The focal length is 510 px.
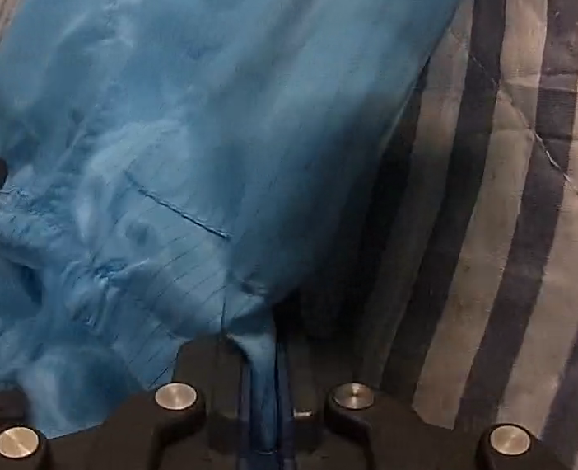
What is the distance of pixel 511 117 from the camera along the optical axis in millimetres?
126

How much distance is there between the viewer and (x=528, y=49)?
0.123 meters

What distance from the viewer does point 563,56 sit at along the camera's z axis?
0.377ft

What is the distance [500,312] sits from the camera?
0.125 meters

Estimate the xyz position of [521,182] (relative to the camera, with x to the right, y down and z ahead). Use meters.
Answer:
(0.062, -0.012, 0.124)

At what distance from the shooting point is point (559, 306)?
114 mm

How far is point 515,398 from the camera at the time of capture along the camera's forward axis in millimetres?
118

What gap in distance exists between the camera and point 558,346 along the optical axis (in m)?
0.113

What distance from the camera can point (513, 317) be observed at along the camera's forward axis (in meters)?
0.122

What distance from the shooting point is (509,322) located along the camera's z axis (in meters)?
0.123
